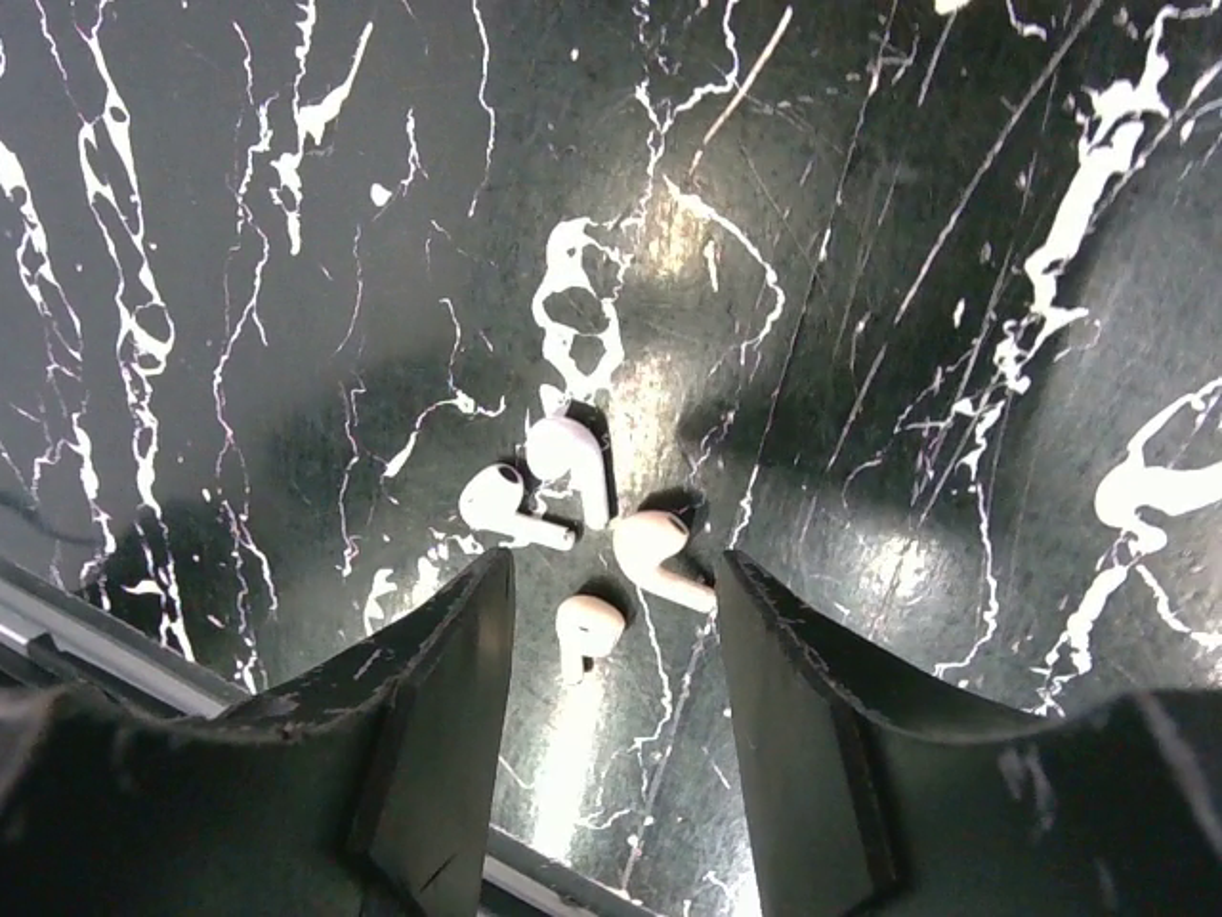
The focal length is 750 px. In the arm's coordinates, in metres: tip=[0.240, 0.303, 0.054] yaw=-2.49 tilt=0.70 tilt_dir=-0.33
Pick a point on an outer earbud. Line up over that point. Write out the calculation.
Outer earbud: at (562, 447)
Spot straight below the gripper: (684, 496)
Error right in the image ≈ -0.030 m
Error up in the image ≈ 0.012 m
Image right, in the arm's axes = (cos(yaw), sin(yaw)) = (cos(-2.49), sin(-2.49)) = (-0.795, -0.606)
Image up, in the arm's axes = (-sin(yaw), cos(yaw)) = (0.606, -0.795)
Move = error right × image right + error up × image up = -0.030 × (-0.795, -0.606) + 0.012 × (0.606, -0.795) = (0.031, 0.009) m
Goal = tip + move = (0.240, 0.303) + (0.031, 0.009) = (0.271, 0.312) m
Length of the move = √(0.031² + 0.009²) = 0.032 m
Already lined up (within 0.02 m)? 0.032 ≥ 0.02, so no
